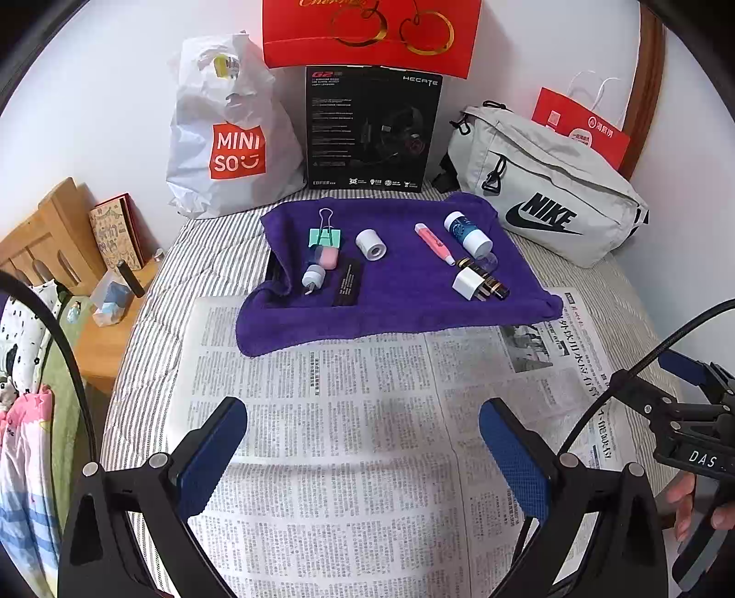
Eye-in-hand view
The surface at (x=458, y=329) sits 31.2 cm from the camera.
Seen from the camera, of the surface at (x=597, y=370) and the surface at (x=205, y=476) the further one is the surface at (x=597, y=370).
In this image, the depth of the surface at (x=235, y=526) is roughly 17.3 cm.
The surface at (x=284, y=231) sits 34.9 cm from the camera.
